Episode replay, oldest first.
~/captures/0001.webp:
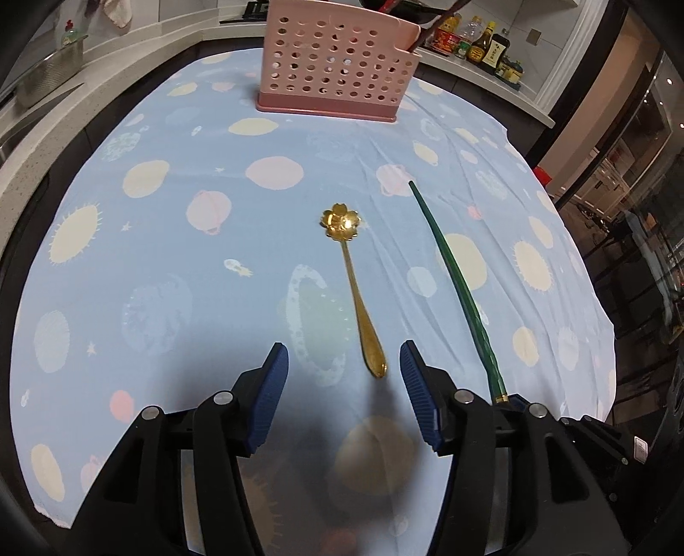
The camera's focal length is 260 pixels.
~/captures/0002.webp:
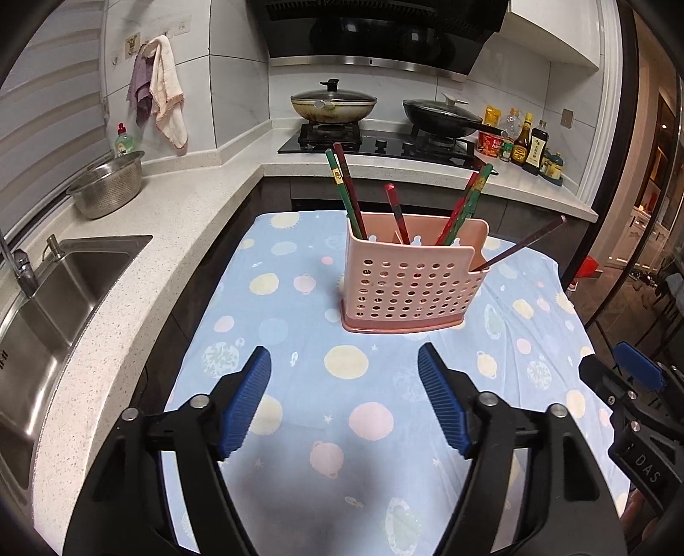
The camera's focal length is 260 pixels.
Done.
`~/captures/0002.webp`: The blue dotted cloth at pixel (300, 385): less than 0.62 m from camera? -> yes
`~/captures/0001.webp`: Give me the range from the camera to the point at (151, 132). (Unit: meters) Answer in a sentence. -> It's roughly 0.202 m from the lens.
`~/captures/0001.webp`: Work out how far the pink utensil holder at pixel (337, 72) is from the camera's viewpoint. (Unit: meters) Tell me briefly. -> About 0.228 m.
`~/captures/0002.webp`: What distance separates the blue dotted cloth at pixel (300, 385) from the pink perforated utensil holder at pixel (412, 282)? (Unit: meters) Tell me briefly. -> About 0.177 m.
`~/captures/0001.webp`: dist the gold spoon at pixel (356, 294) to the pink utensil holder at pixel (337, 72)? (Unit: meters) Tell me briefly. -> Best guess: 0.248 m.
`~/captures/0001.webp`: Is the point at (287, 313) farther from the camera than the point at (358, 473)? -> yes
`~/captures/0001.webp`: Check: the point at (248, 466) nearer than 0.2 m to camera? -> yes
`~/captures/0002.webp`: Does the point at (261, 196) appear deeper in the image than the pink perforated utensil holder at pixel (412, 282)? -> yes
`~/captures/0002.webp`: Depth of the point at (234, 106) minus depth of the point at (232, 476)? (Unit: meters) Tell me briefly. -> About 0.499 m.
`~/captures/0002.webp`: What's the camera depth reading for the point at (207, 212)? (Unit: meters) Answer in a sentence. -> Its depth is about 0.460 m.
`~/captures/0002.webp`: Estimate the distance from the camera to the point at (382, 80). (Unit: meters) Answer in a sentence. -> The camera is 0.950 m from the point at (382, 80).
